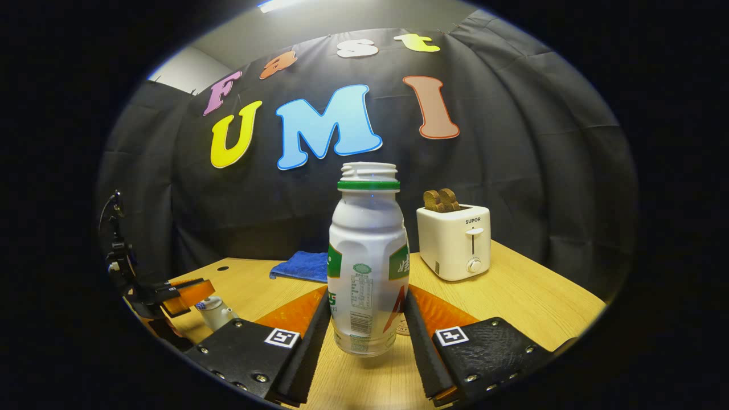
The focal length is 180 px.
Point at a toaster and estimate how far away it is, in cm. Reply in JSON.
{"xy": [454, 232], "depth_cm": 30.0}
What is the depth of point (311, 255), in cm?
56.0
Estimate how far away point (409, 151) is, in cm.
51.2
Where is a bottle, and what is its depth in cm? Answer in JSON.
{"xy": [368, 258], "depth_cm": 9.0}
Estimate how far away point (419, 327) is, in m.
0.077
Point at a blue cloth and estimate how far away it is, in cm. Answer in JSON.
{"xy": [304, 266], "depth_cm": 46.8}
